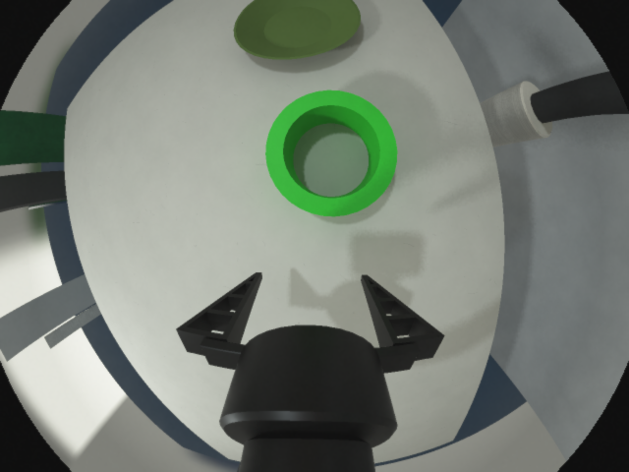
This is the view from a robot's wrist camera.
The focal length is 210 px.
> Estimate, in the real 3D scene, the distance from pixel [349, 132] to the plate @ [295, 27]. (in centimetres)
15.8 centimetres
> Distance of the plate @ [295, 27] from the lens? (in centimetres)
16.1 centimetres
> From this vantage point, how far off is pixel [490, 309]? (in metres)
0.222 metres
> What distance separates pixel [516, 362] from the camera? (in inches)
15.7 inches
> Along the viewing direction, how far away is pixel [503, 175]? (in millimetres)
427 millimetres
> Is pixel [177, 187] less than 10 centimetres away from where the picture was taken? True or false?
false
